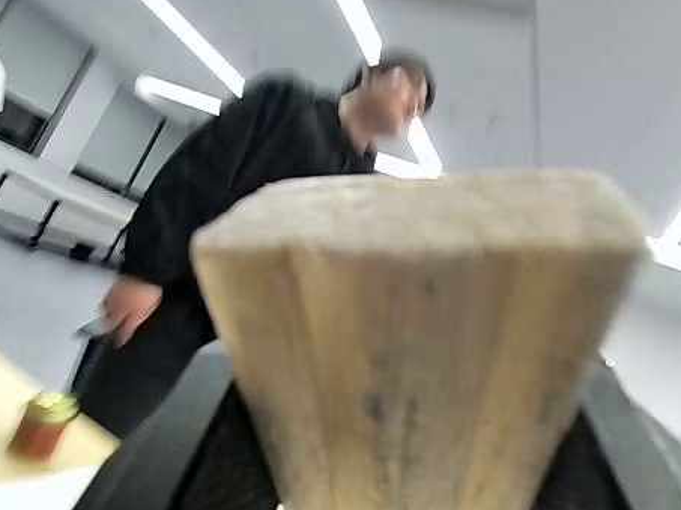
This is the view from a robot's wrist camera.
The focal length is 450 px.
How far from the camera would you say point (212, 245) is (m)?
Point (212, 245) sits about 0.056 m away.
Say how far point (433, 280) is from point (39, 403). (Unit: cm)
It's about 66.1 cm.
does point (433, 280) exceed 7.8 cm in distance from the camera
No
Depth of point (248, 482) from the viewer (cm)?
About 6.6 cm.
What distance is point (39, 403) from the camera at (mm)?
It's 573 mm away.
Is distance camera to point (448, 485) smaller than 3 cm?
No
